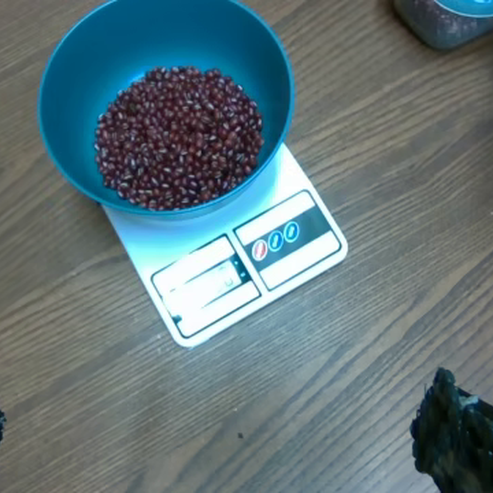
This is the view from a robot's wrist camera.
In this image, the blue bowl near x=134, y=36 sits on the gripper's left.
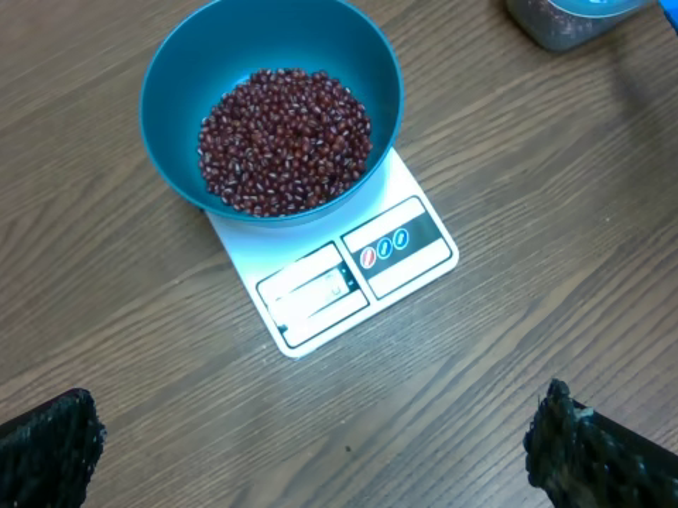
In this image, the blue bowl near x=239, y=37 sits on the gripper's left.
